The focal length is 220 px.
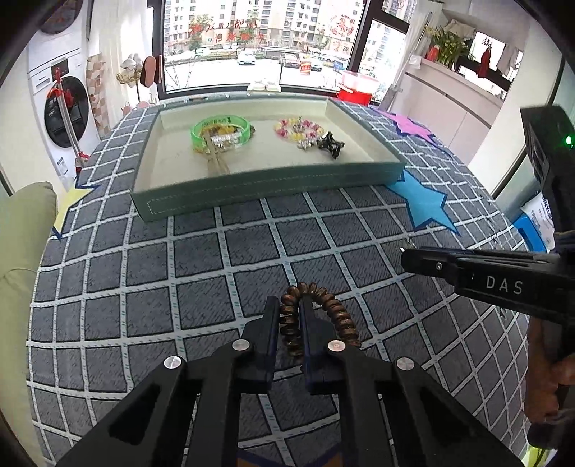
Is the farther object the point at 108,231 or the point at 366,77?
the point at 366,77

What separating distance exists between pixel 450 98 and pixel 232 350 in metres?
2.000

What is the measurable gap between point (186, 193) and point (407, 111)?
7.223 ft

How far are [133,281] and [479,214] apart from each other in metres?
0.457

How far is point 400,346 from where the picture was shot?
136mm

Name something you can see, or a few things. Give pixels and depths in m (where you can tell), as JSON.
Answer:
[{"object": "pink-and-yellow bead bracelet", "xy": [297, 128]}, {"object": "green bangle", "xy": [219, 135]}, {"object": "tray", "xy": [259, 187], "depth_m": 0.186}, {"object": "grid-patterned tabletop", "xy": [223, 252], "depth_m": 0.162}, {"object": "black hair clip", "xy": [332, 144], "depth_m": 0.250}, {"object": "brown beaded bracelet", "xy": [323, 313]}]

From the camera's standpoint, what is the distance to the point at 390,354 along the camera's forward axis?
0.432ft

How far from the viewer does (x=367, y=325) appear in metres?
0.143

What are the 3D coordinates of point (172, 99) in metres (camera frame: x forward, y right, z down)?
(1.427, -1.026, -1.278)

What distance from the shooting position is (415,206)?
0.766 feet

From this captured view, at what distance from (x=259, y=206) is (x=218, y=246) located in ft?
0.176

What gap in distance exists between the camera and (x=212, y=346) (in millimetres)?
121

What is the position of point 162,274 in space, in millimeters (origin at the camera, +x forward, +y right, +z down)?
(142, -93, 21)

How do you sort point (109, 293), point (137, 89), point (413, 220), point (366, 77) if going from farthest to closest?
point (366, 77) → point (137, 89) → point (413, 220) → point (109, 293)

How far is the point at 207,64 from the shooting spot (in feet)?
4.327

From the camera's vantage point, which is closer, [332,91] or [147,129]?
[147,129]

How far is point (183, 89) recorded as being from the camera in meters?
1.405

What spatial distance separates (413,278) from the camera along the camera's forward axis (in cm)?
17.2
